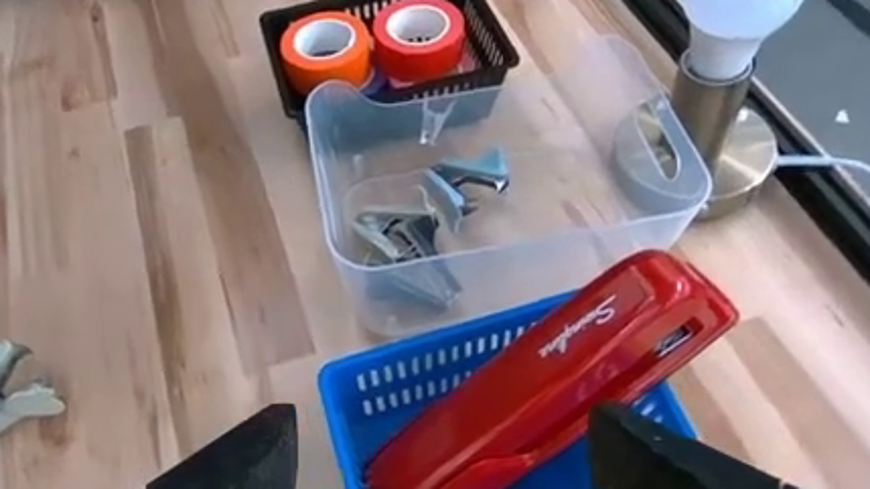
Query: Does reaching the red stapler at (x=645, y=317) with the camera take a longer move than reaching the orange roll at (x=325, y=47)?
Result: No.
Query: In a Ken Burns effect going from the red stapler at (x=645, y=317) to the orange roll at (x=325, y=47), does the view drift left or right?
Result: Left.
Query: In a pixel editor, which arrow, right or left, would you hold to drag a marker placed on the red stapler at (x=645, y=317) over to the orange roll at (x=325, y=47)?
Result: Left.
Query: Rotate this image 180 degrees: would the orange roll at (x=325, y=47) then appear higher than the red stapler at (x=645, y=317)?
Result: No.
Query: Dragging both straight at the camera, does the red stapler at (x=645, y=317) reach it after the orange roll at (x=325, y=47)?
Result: No.
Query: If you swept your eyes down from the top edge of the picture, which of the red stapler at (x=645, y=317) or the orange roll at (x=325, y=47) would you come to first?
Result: The orange roll.
